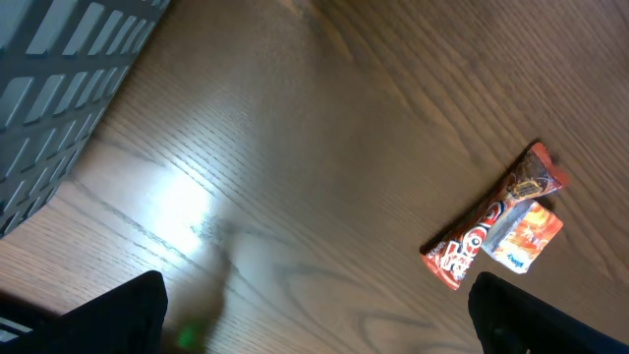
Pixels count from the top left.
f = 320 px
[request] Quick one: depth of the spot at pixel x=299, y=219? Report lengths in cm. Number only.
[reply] 33.2
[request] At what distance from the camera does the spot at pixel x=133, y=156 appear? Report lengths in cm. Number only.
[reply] 29.2
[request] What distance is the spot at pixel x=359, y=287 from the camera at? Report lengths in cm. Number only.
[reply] 36.8
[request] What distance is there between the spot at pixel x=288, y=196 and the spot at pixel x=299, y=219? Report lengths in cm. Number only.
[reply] 2.9
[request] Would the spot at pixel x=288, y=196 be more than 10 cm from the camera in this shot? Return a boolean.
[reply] true
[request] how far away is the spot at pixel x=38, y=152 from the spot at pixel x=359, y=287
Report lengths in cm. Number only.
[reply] 31.4
